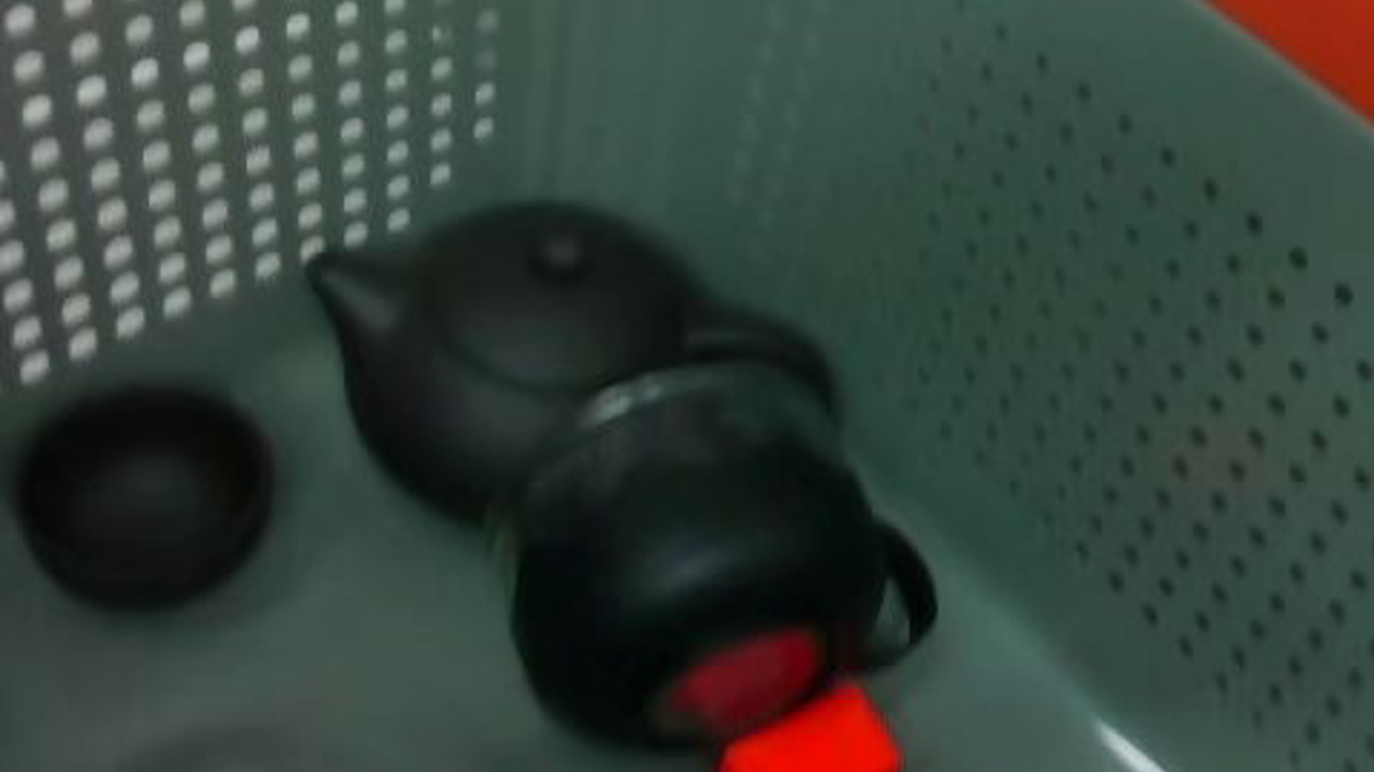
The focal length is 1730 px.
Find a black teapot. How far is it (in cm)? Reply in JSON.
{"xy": [503, 342], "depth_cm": 36.1}
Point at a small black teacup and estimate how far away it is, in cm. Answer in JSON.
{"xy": [144, 489], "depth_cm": 36.1}
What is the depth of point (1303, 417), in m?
0.321
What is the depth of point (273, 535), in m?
0.374
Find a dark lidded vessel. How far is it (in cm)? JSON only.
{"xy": [712, 569], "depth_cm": 31.7}
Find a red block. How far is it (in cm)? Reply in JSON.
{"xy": [807, 753], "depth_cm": 36.0}
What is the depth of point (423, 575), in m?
0.377
